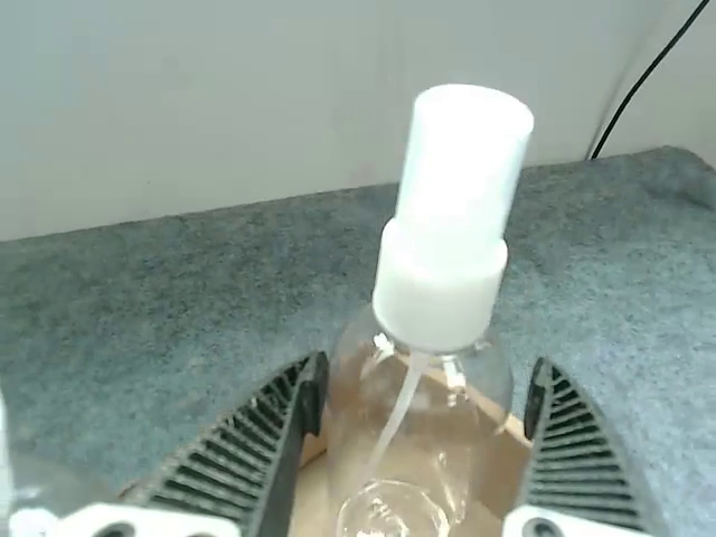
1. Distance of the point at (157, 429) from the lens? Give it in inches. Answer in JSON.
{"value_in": 7.7}
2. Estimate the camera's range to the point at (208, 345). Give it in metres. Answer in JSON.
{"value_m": 0.227}
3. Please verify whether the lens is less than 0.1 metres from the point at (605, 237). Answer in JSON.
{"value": false}
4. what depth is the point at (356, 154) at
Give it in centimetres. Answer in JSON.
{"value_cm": 31.8}
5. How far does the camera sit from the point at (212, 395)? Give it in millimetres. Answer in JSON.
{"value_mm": 207}
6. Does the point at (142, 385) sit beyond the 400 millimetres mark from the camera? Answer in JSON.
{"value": false}
